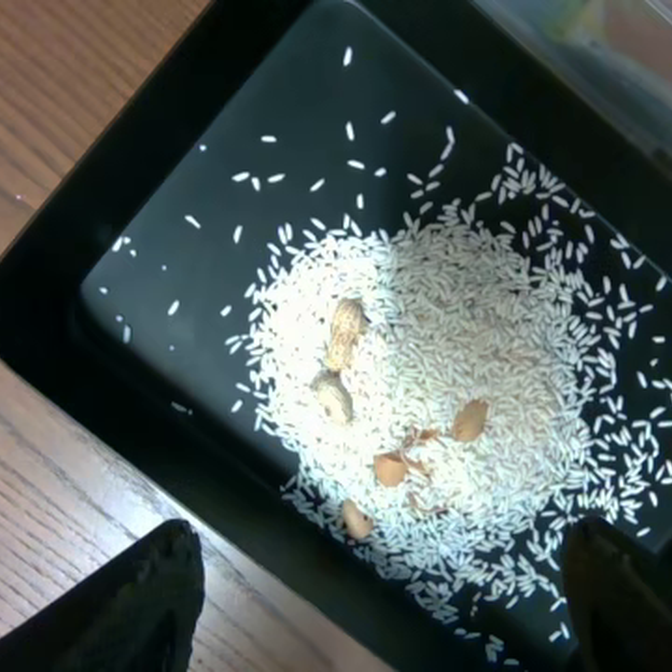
TCP to the black tray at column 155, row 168 along tool axis	16 centimeters
the black tray left/right of gripper	left
wrist image vertical delta from the tool axis to the black tray	up: 3 centimeters
